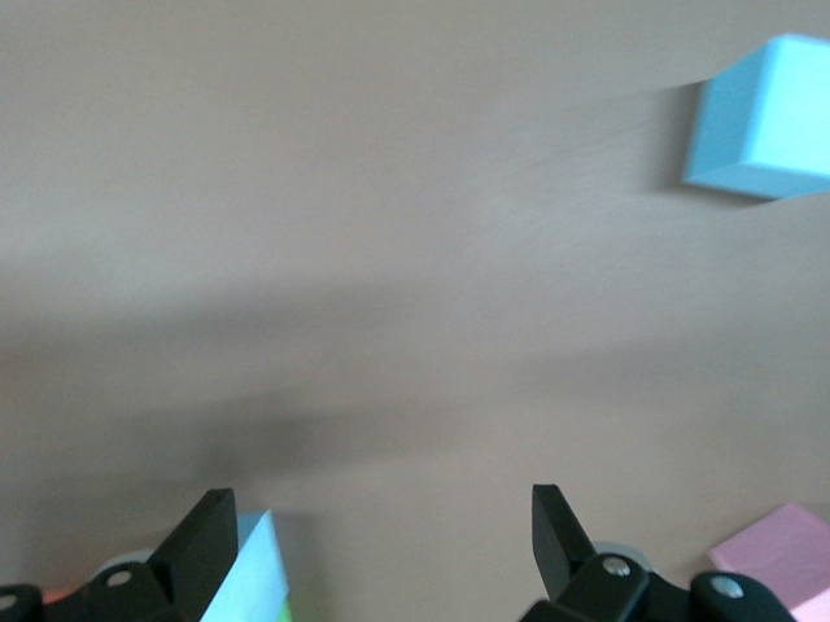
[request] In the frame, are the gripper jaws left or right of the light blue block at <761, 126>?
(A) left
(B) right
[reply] (A)
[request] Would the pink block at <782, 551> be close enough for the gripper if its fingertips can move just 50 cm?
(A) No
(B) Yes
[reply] (B)
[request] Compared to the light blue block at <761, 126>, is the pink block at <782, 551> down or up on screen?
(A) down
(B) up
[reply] (A)
